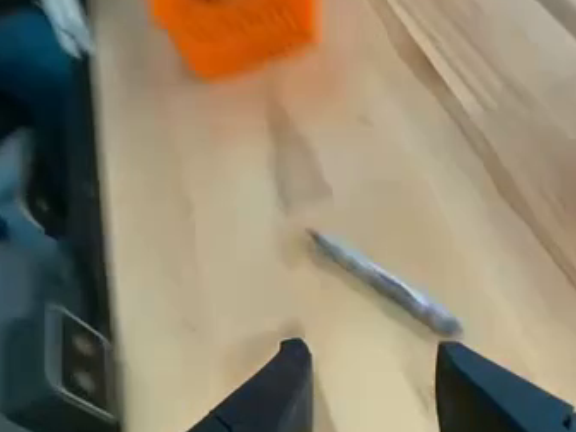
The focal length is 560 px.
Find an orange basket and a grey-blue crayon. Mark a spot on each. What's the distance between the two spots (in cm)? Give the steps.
Orange basket: at (234, 6), depth ≈ 35.4 cm
Grey-blue crayon: at (427, 311), depth ≈ 25.8 cm
Gap across the image ≈ 21.7 cm
Depth gap = 35.4 − 25.8 = 9.6 cm
Straight-line distance = √(gap across the image² + depth gap²) = √(21.7² + 9.6²) = 23.7 cm
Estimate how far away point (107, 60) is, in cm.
44.2
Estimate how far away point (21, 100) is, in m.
0.973
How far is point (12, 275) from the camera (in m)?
1.429
